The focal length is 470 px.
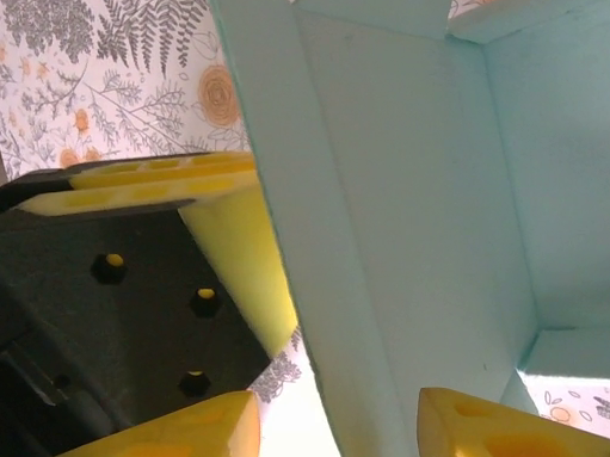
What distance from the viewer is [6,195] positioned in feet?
0.380

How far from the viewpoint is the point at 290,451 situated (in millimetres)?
369

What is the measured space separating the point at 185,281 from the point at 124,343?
0.056 ft

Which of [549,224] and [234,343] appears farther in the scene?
[549,224]

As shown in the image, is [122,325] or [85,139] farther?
[85,139]

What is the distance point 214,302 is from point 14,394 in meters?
0.042

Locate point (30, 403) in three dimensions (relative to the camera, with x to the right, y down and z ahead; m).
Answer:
(-0.052, 0.034, 0.091)

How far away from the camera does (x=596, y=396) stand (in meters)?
0.217

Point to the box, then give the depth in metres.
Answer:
(592, 164), 0.194 metres

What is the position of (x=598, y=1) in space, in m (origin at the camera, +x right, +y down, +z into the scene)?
(0.117, -0.091, 0.179)

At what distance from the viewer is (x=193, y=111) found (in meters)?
0.334

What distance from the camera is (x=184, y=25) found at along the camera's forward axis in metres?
0.318

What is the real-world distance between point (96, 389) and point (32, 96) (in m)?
0.460

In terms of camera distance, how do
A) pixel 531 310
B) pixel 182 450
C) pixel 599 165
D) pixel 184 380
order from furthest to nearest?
pixel 531 310
pixel 599 165
pixel 184 380
pixel 182 450

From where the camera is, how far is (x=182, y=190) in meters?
0.094

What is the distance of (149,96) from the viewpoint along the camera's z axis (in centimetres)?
35.8

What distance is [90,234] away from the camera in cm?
8.0

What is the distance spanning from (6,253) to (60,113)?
16.32 inches
